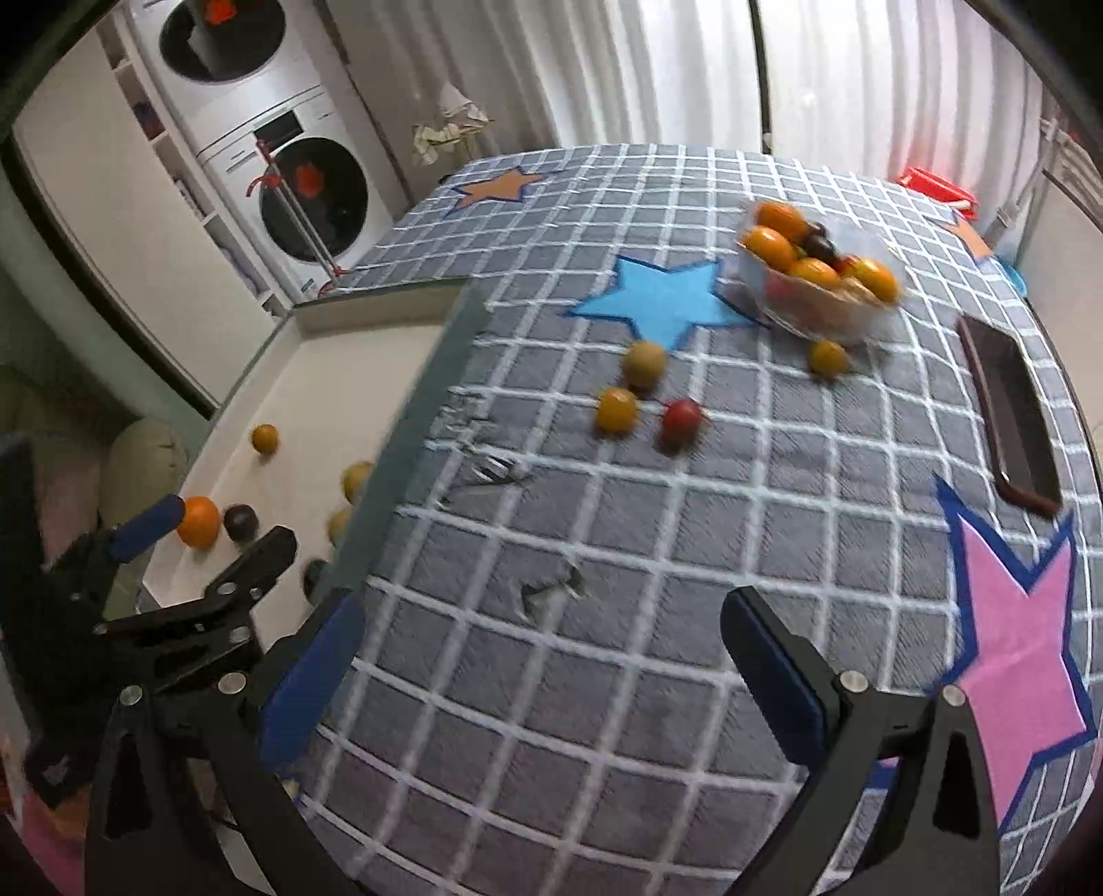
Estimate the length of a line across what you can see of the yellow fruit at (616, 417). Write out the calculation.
Physical span ≈ 2.3 cm
Edges: (613, 434), (622, 388)
Span in pixels = √((622 − 613)² + (434 − 388)²) = 47 px
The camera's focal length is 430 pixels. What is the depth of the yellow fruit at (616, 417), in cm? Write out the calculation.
Depth = focal length × physical span / span in pixels = 430 × 2.3 / 47 = 21.0 cm
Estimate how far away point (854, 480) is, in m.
0.167
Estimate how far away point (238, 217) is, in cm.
88.9
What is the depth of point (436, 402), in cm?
24.5
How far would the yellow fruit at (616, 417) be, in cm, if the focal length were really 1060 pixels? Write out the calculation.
Depth = focal length × physical span / span in pixels = 1060 × 2.3 / 47 = 51.9 cm
